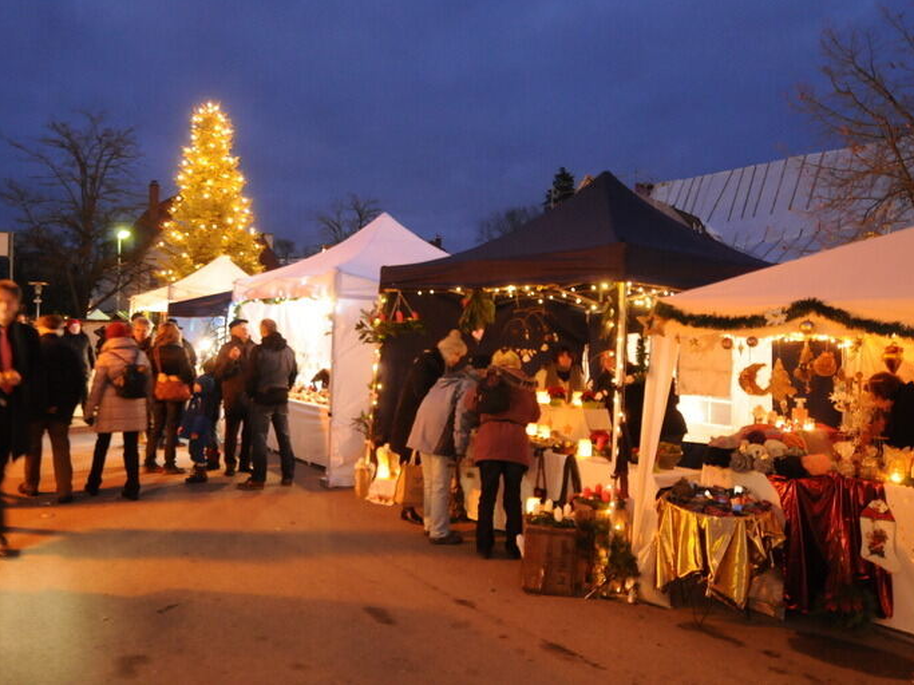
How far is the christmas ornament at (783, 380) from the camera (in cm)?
587.9
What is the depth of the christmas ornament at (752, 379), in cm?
662.5
